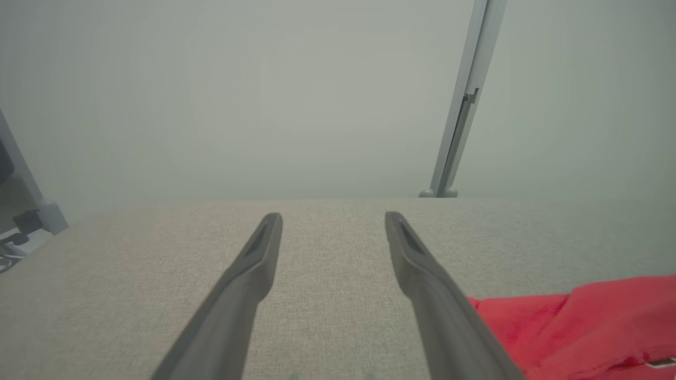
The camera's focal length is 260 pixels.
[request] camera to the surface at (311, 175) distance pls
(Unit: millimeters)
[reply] Roughly 653 millimeters
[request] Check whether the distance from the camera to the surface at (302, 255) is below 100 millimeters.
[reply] No
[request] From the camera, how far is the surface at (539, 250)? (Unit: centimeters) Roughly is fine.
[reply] Roughly 29 centimeters
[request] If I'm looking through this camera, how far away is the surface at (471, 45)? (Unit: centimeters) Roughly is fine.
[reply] Roughly 56 centimeters
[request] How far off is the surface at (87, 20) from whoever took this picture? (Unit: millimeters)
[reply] Roughly 441 millimeters
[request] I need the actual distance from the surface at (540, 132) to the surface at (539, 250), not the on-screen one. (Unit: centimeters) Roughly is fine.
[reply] Roughly 56 centimeters
